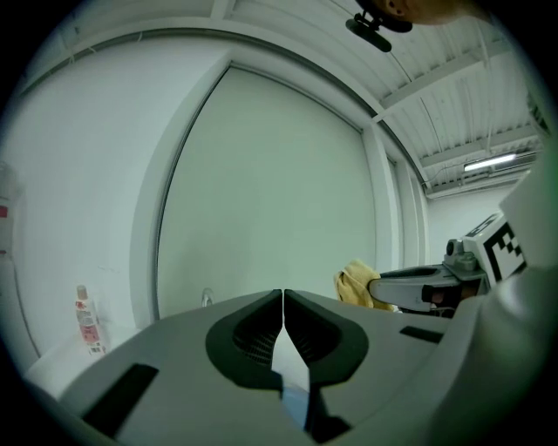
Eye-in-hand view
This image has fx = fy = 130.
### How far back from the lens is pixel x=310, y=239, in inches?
29.0 inches

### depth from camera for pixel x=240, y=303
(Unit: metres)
0.079 metres

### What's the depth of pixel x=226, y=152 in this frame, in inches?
23.1 inches

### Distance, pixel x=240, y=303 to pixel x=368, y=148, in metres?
1.778 metres

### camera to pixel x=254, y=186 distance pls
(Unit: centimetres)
62.9 centimetres

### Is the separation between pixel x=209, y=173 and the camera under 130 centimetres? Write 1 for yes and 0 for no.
1

